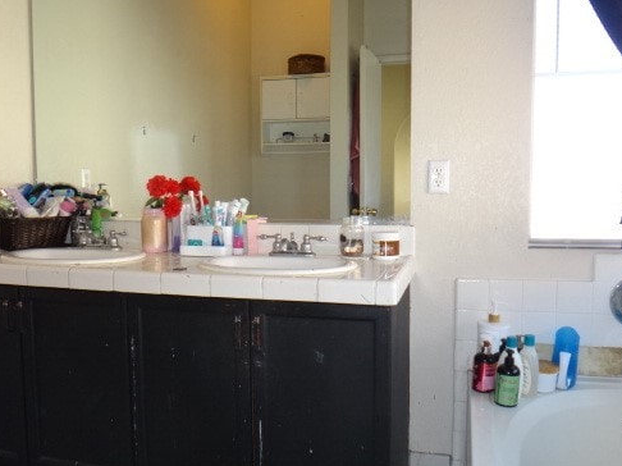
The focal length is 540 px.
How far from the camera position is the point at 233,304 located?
1507 millimetres

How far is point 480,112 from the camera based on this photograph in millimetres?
1818

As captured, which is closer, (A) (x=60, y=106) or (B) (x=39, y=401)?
(B) (x=39, y=401)

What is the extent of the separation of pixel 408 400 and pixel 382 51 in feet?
4.05

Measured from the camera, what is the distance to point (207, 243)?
1.91 metres

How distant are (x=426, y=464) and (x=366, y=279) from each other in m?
0.90

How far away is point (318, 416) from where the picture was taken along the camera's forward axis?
4.83ft

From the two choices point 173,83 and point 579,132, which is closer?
point 579,132

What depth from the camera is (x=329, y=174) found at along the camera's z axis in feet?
6.63

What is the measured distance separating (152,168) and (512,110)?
1406 mm

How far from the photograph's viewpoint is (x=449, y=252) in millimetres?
1875

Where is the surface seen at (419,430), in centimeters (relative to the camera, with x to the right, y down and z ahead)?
(38, 70, 192)

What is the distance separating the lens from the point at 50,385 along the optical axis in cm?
170

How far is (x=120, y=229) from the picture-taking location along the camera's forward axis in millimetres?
2213

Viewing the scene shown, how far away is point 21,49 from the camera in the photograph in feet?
7.40

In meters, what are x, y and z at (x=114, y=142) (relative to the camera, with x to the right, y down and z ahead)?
(-0.83, -0.38, 2.30)

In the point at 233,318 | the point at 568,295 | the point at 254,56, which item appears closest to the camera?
the point at 233,318

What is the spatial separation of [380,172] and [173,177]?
0.86 metres

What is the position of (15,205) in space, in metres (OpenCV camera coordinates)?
(-1.11, -0.10, 2.05)

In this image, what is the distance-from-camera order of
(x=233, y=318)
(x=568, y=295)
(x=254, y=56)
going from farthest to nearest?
(x=254, y=56) > (x=568, y=295) > (x=233, y=318)

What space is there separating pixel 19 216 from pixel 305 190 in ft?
3.49

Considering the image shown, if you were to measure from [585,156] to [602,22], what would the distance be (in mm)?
428

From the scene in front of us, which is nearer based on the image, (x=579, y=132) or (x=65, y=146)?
(x=579, y=132)
